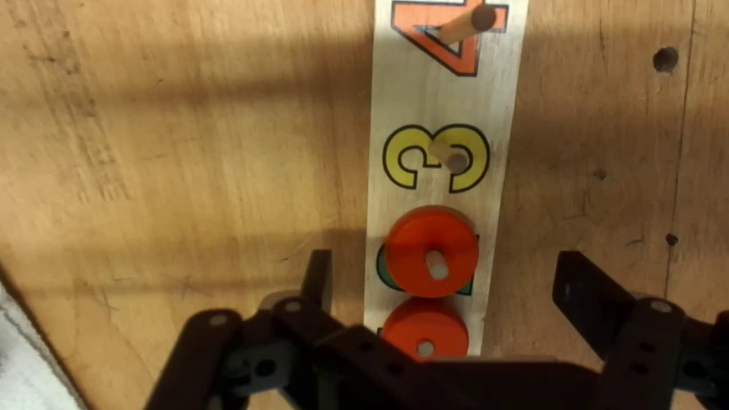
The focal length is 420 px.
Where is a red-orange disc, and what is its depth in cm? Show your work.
Location: (425, 243)
Edge pixels: (380, 251), (478, 251)
Size in pixels = 478 − 380 = 98 px
Real size ≈ 4.0 cm
Distance = focal length × real size ÷ size in pixels = 420 × 4.0 ÷ 98 = 17.1 cm
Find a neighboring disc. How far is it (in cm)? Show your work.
Location: (424, 323)
Edge pixels: (381, 329), (466, 329)
Size in pixels = 466 − 381 = 85 px
Real size ≈ 3.6 cm
Distance = focal length × real size ÷ size in pixels = 420 × 3.6 ÷ 85 = 17.8 cm
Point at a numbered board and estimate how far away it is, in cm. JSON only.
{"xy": [438, 102], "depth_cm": 16.6}
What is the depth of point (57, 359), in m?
0.200
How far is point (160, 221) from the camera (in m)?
0.180
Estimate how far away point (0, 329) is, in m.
0.185
